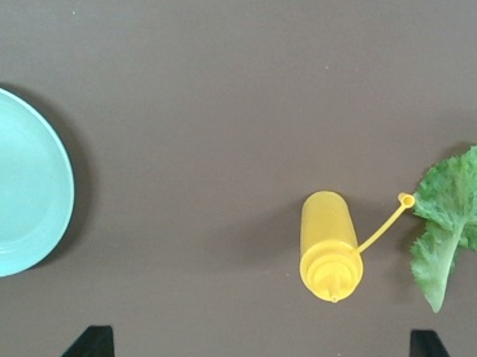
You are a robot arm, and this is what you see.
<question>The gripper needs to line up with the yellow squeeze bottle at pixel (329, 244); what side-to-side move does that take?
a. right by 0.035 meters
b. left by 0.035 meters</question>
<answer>a.</answer>
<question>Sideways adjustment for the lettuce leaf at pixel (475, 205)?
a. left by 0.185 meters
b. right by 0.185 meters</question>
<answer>b.</answer>
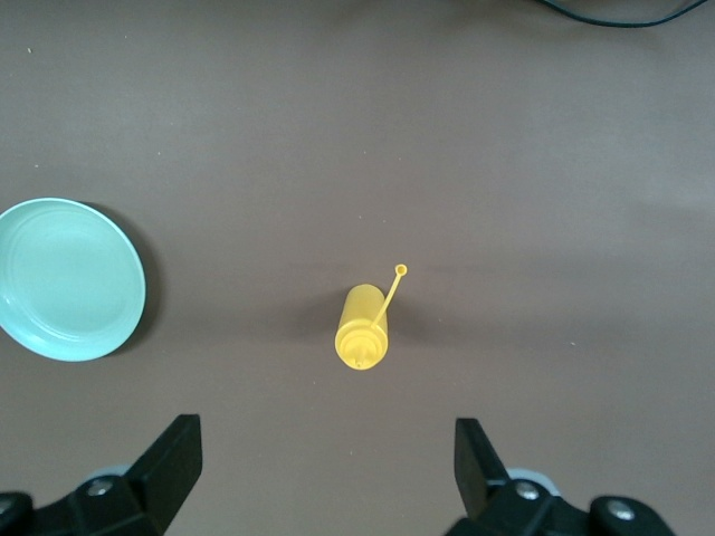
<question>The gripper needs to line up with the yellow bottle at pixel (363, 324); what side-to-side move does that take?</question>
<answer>Right by 0.016 meters</answer>
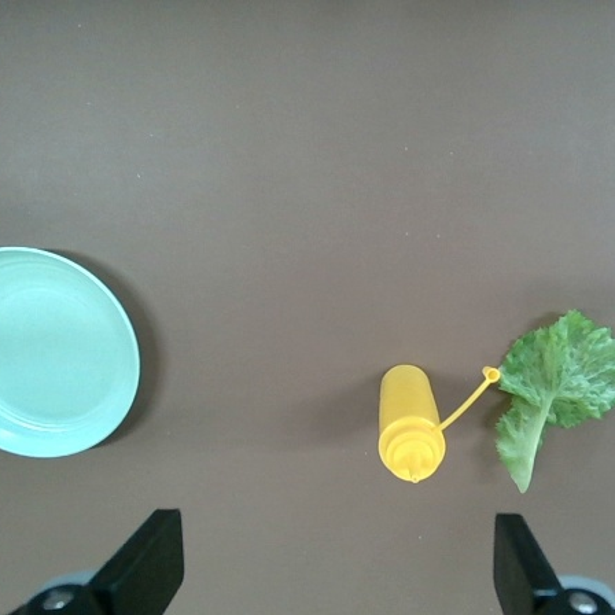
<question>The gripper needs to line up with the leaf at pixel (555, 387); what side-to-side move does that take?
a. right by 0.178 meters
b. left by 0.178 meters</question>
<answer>a.</answer>
